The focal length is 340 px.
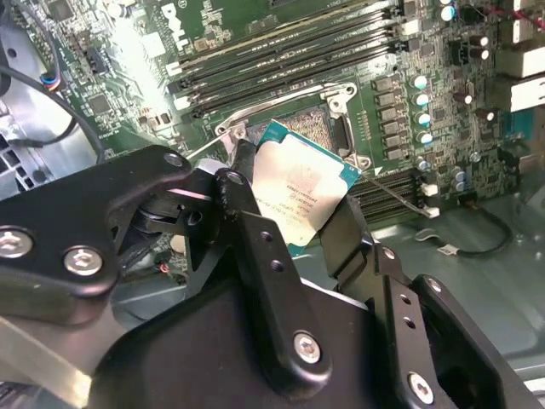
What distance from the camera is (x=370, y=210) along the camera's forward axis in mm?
278

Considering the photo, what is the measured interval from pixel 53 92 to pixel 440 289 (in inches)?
10.03

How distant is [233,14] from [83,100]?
12.0 centimetres

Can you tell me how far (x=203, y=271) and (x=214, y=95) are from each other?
0.17 metres

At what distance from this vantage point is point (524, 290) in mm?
198

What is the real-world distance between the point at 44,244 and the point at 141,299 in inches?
10.82

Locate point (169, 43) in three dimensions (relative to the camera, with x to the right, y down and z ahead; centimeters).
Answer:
(-6.6, -10.4, 21.9)

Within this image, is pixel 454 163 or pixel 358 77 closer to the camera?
pixel 358 77

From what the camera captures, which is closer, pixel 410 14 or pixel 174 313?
pixel 174 313

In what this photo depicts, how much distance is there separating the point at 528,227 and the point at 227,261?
230mm

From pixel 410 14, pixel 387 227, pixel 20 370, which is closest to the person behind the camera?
pixel 20 370

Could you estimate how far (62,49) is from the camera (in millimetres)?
220

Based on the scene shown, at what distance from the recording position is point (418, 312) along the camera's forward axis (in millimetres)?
92

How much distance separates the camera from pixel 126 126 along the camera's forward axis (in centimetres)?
24.4

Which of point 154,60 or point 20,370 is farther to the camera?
point 154,60

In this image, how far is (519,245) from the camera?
22.6 cm

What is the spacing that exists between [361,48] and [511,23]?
0.09 metres

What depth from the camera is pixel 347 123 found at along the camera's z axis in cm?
24.1

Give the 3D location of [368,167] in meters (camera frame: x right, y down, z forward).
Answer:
(0.075, -0.027, 0.261)

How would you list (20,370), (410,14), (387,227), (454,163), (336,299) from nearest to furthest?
1. (20,370)
2. (336,299)
3. (410,14)
4. (454,163)
5. (387,227)

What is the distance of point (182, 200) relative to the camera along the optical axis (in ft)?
0.34

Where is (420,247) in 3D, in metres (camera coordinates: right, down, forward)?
(0.116, 0.035, 0.262)

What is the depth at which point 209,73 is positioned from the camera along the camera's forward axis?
22.5 centimetres
